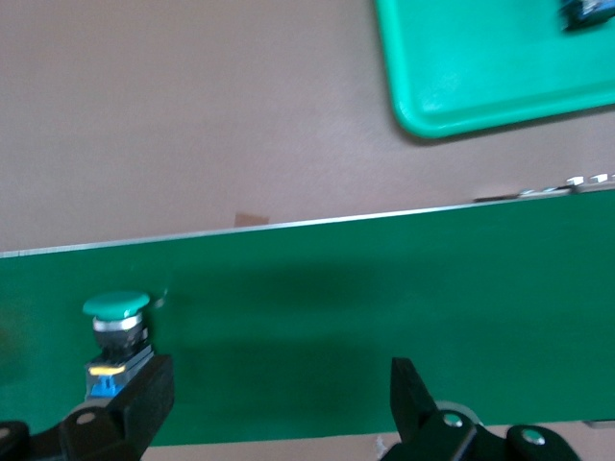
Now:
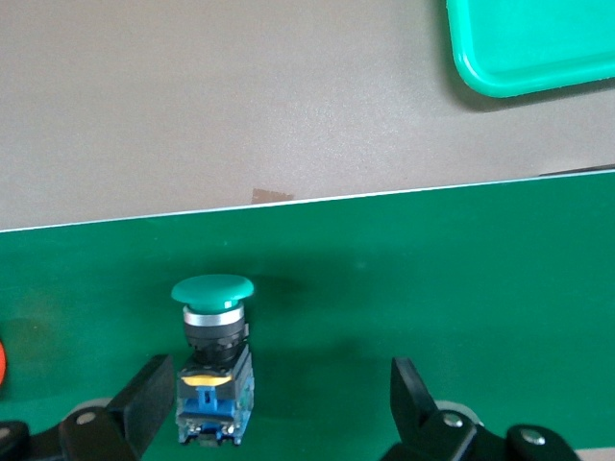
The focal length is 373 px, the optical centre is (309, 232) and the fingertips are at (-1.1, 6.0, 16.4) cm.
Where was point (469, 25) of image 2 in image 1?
[405, 80]
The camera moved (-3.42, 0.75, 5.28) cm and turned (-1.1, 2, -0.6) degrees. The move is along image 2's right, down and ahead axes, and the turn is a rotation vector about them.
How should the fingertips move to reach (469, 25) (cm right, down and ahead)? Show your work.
In image 1: (405, 80)
Lens distortion: small
Corrected for the turn = (405, 80) rotated by (1.1, -2, 0.6) degrees = (394, 74)
Shift in x = 394 - 469 = -75 px
Pixels from centre = 394 - 309 = 85 px
Depth = (focal length · move right - pixels from centre · move ahead) / shift = (373 · (-3.42) - 85 · 5.28) / (-75) = (-1275.66 - 448.8) / (-75) = -1724.46 / (-75) = 23.0 cm
Right of the camera ≈ 10.0 cm
Down from the camera ≈ -12.9 cm
From the fingertips = (right, down, depth) - fingertips = (10.0, -12.9, 23.0) - (-1.1, 6.0, 16.4) = (11.1, -18.9, 6.6) cm
Would the fingertips close on that exact spot? no
